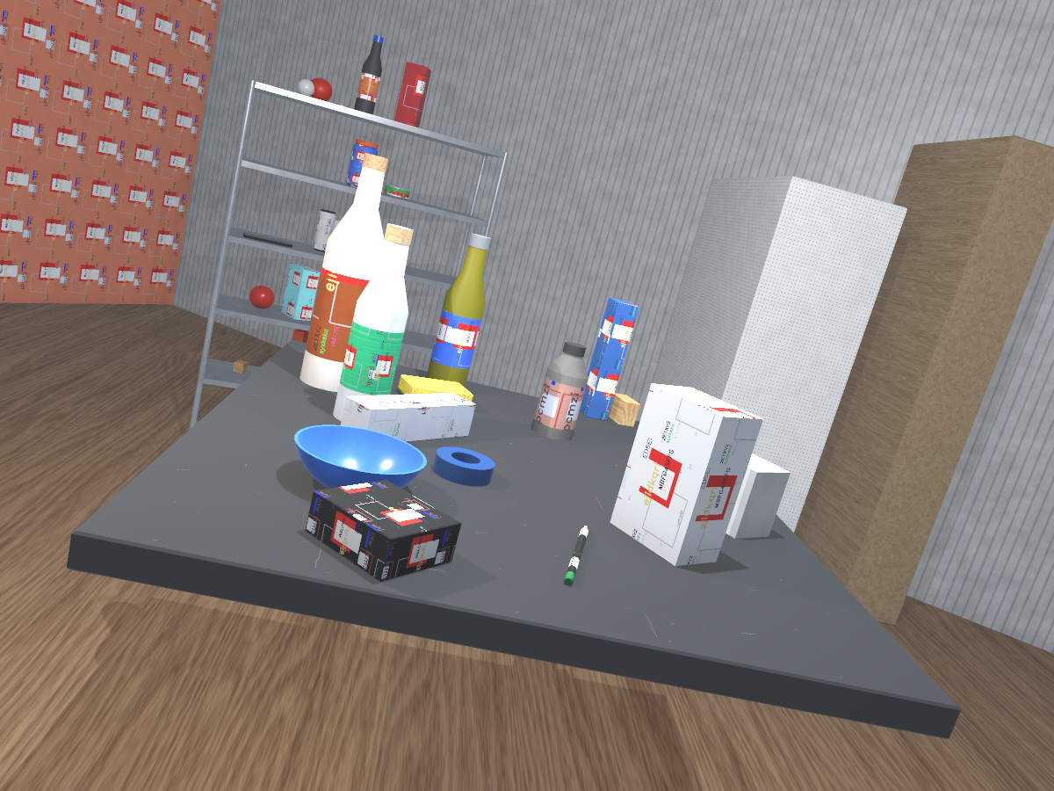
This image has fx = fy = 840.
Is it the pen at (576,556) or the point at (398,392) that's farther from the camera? The point at (398,392).
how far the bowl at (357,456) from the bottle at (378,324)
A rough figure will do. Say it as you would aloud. Eighteen centimetres.
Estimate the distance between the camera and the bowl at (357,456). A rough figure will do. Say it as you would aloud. Eighty-three centimetres.
